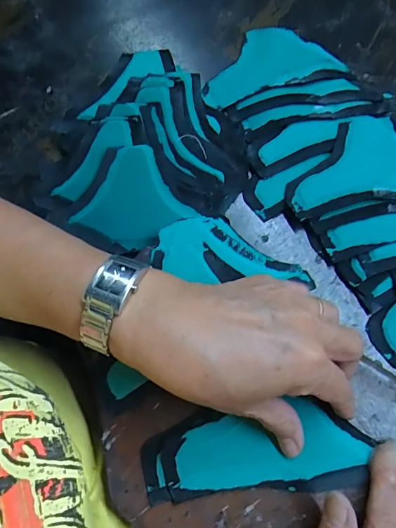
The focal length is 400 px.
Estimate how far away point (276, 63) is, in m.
0.362
